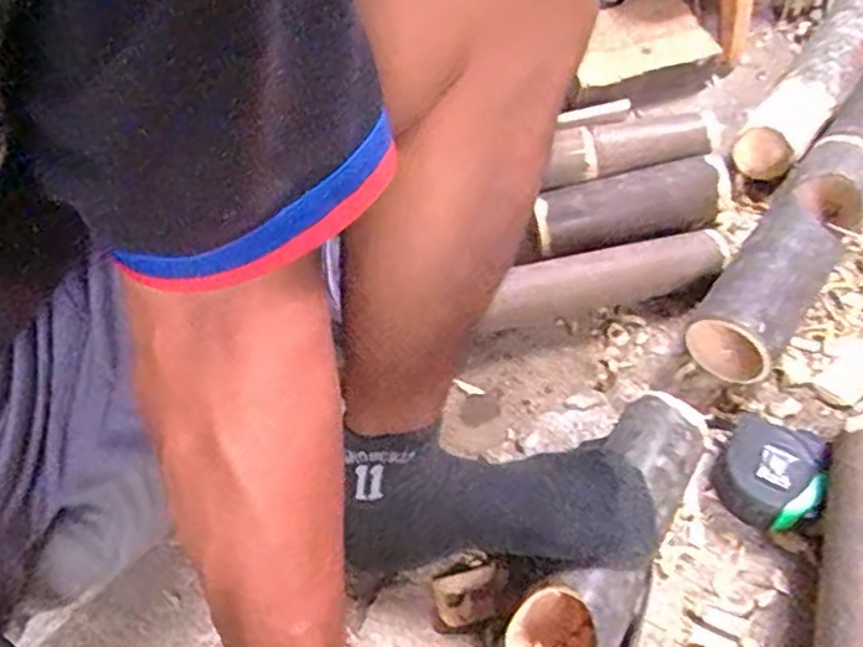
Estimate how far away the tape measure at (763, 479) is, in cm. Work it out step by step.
Edge pixels: (764, 418), (764, 530)
Real size ≈ 8.5 cm
Size in pixels = 530 − 418 = 112 px
Focal length ≈ 740 px
Distance from the camera = focal length × real size / size in pixels = 740 × 8.5 / 112 = 56.2 cm
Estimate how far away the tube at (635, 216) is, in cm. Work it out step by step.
Edge pixels: (528, 229), (730, 185)
Real size ≈ 19.8 cm
Size in pixels = √((730 − 528)² + (229 − 185)²) = 207 px
Distance from the camera = focal length × real size / size in pixels = 740 × 19.8 / 207 = 70.8 cm
